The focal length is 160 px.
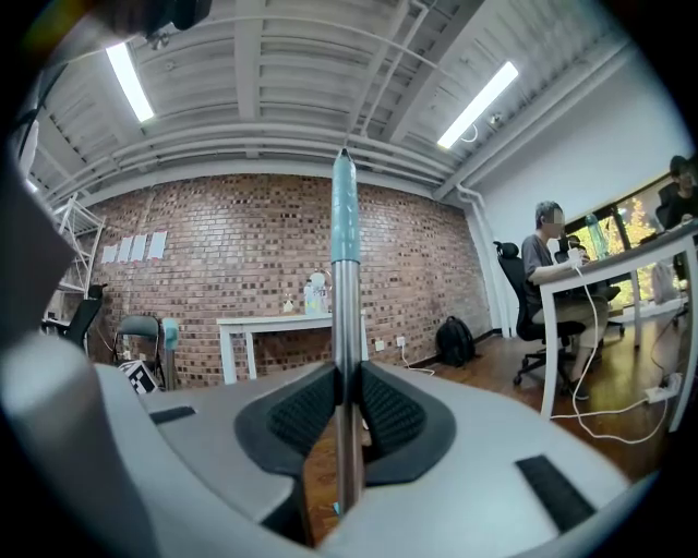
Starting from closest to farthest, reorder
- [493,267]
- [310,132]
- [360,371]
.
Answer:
[360,371], [310,132], [493,267]

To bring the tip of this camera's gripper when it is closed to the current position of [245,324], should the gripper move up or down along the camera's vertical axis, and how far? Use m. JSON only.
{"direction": "down", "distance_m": 0.193}

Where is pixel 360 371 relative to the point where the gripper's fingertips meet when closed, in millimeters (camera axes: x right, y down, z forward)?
(16, 12, -4)

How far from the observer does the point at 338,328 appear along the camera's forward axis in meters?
0.108

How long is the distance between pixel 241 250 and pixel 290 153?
1345 mm

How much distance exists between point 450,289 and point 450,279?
14.2 centimetres

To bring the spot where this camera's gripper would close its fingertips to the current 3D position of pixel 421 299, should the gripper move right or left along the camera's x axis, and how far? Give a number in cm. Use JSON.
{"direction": "right", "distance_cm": 87.2}

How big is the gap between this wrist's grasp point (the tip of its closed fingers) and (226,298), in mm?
1533

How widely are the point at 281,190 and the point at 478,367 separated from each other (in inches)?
109.26

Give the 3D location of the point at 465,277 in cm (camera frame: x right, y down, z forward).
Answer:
(177.8, 2.6, 217.8)

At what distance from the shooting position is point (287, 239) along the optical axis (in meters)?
1.521

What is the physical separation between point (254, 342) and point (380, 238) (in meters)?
1.642

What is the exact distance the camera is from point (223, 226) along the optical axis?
135.8cm

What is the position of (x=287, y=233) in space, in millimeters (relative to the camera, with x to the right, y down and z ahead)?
(-584, -410, 1535)

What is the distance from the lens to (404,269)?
1835 millimetres

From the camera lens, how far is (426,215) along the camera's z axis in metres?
2.235

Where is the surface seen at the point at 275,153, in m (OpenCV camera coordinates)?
(-0.884, -1.514, 1.662)

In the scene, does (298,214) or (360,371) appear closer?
(360,371)

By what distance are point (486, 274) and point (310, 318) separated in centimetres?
297.9

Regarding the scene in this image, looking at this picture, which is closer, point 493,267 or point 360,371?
point 360,371

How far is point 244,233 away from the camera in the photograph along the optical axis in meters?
1.409

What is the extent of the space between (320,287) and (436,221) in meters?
2.179

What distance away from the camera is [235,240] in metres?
1.365

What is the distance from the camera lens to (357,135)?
4.949ft

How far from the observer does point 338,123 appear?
162.0cm

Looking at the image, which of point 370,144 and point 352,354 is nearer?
point 352,354

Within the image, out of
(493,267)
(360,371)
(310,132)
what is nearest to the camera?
(360,371)
